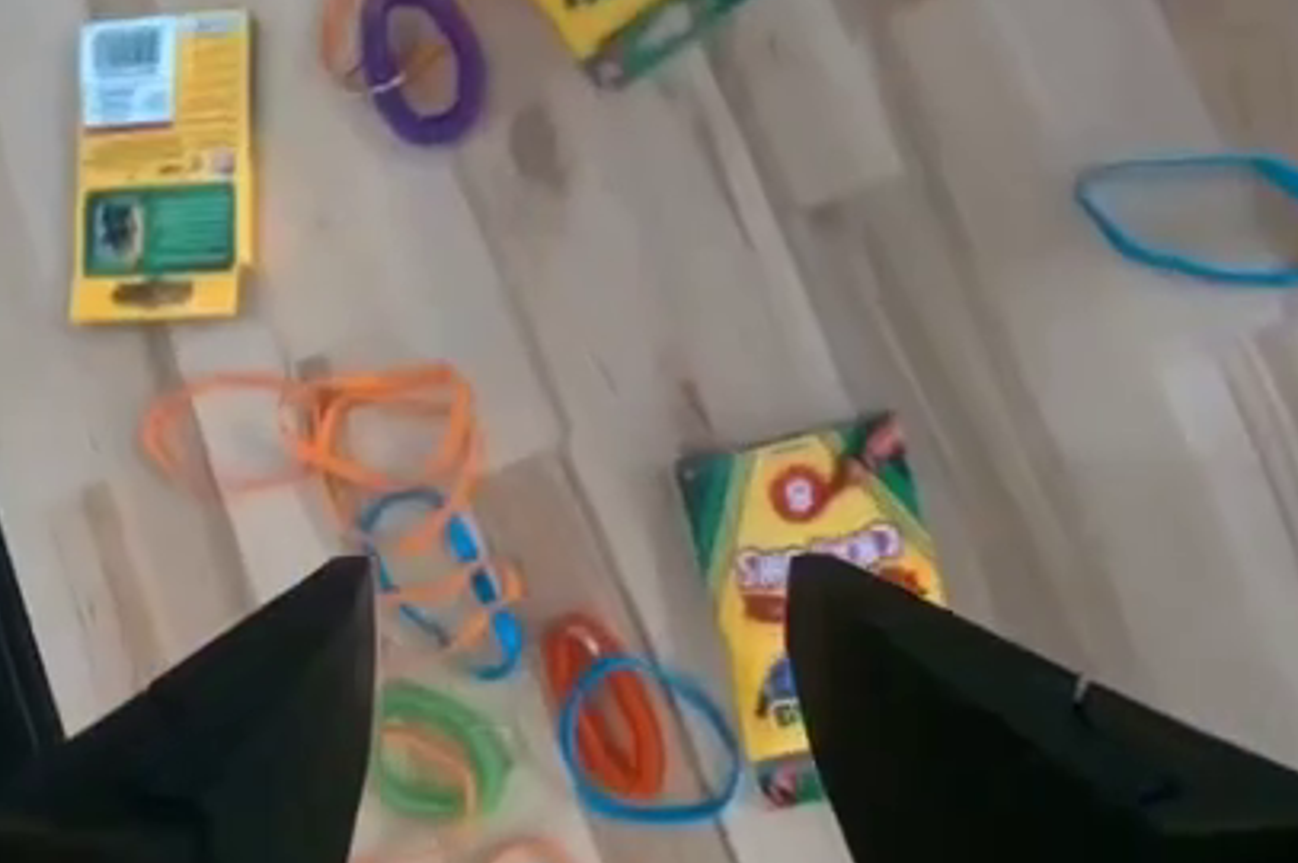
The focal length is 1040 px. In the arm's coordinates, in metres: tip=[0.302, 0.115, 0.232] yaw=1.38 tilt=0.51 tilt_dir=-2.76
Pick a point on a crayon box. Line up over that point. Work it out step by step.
Crayon box: pixel (791, 497)
Where the gripper would land: (743, 512)
Error right in the picture ~ 0.015 m
Error up in the picture ~ 0.005 m
Picture right, in the arm's axes = (cos(yaw), sin(yaw)) = (cos(1.38), sin(1.38)) = (0.190, 0.982)
Picture up, in the arm's axes = (-sin(yaw), cos(yaw)) = (-0.982, 0.190)
Move = error right * picture right + error up * picture up = 0.015 * (0.190, 0.982) + 0.005 * (-0.982, 0.190) = (-0.002, 0.016) m
Target = tip + move = (0.302, 0.115) + (-0.002, 0.016) = (0.300, 0.131) m
Distance to move = sqrt((-0.002)**2 + 0.016**2) = 0.016 m
Already lined up (within 0.02 m)? 0.016 < 0.02, so yes
